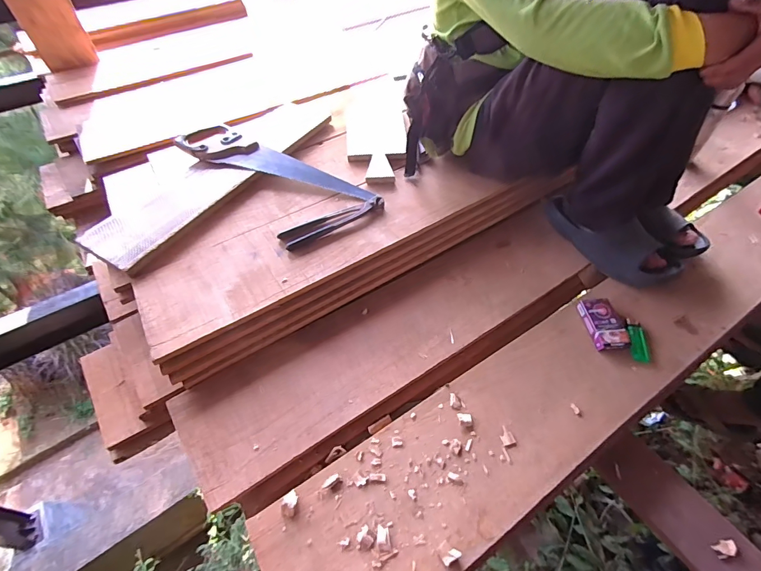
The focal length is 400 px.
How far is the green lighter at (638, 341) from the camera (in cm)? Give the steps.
Edges: (636, 322), (642, 363)
Real size ≈ 7.0 cm
Apparent size = √((642 − 636)² + (363 − 322)²) = 41 px
Distance from the camera = focal length × real size / apparent size = 400 × 7.0 / 41 = 68.3 cm
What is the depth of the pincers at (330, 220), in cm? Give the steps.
Edges: (283, 243), (381, 197)
Real size ≈ 21.3 cm
Apparent size = √((381 − 283)² + (243 − 197)²) = 108 px
Distance from the camera = focal length × real size / apparent size = 400 × 21.3 / 108 = 78.9 cm
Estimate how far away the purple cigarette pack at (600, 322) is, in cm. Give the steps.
Edges: (593, 298), (618, 349)
Real size ≈ 9.7 cm
Apparent size = √((618 − 593)² + (349 − 298)²) = 57 px
Distance from the camera = focal length × real size / apparent size = 400 × 9.7 / 57 = 68.1 cm
